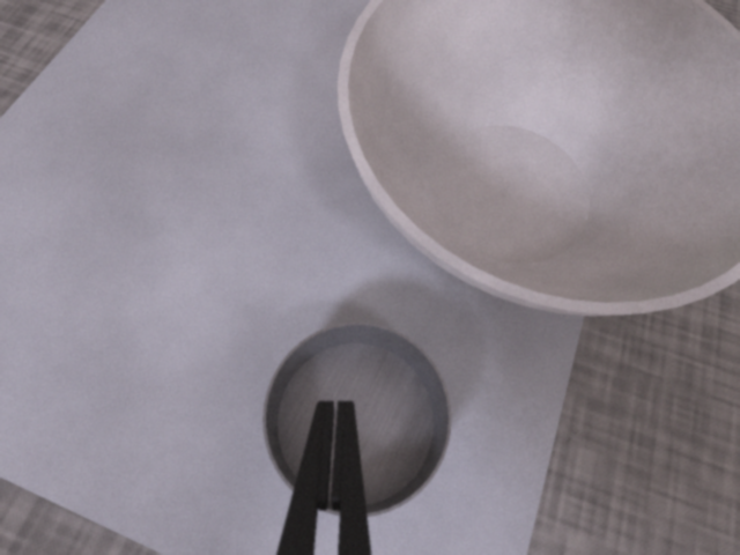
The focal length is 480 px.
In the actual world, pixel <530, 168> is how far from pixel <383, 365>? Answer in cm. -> roughly 12 centimeters
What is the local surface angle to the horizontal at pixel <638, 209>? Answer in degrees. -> roughly 51 degrees
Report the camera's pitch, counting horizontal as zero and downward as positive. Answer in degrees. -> roughly 68 degrees
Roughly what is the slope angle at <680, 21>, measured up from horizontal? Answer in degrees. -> roughly 75 degrees
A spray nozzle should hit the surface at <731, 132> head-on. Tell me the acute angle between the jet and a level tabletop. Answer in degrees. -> roughly 24 degrees
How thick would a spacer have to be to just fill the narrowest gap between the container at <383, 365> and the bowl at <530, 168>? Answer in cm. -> roughly 3 centimeters
